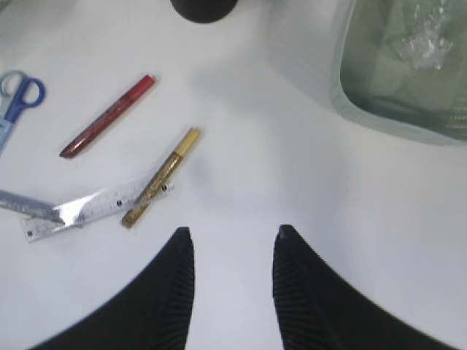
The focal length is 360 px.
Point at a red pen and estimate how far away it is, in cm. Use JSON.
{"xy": [139, 90], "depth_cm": 38.9}
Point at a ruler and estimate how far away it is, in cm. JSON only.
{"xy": [111, 200], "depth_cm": 38.7}
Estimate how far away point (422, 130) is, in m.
0.283
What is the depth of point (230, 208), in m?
0.384
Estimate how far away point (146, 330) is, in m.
0.065
